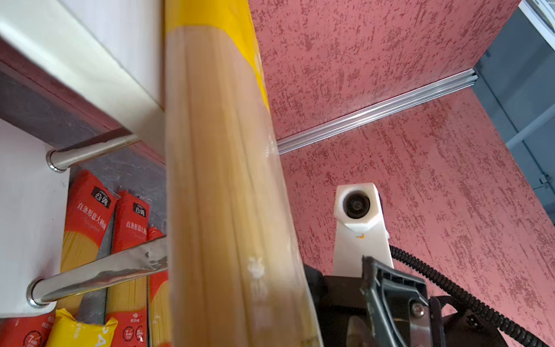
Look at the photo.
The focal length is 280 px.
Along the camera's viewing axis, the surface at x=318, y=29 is 52.6 cm out.
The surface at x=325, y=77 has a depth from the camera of 66.4 cm.
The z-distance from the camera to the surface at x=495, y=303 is 67.0 cm.
